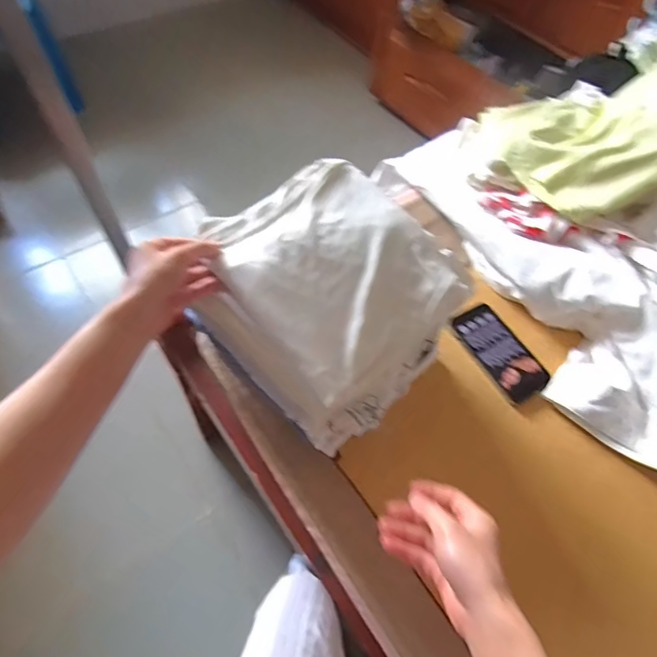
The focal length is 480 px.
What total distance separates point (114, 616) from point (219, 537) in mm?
228

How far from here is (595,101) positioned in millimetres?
774

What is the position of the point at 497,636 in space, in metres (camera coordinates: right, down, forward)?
(0.109, 0.197, 0.306)

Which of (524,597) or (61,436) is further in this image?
(524,597)

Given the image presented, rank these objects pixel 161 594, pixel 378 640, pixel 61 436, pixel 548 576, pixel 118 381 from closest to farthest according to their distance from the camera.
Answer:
1. pixel 61 436
2. pixel 118 381
3. pixel 378 640
4. pixel 548 576
5. pixel 161 594

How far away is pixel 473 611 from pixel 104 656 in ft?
2.781

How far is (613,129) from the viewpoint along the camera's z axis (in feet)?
2.104

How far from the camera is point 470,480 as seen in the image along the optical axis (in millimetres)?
599

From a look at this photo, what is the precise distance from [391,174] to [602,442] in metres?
0.552

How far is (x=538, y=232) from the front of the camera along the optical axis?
66.7cm

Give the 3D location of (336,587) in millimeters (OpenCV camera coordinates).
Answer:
(8, 285, 524)

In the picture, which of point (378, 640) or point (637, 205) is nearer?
point (378, 640)

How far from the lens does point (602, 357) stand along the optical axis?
63.1cm

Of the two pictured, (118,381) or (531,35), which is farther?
(531,35)

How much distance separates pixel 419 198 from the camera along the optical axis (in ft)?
2.641

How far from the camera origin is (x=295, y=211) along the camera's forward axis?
502 millimetres

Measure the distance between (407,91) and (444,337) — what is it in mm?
1215

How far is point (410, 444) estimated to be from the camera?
0.613 metres

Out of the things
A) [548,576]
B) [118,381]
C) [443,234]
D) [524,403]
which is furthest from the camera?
[443,234]

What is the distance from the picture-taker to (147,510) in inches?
37.48

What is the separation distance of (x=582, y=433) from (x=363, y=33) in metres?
1.412

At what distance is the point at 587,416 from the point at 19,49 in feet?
2.238

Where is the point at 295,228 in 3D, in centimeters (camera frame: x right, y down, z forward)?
(-3.4, -10.2, 48.9)
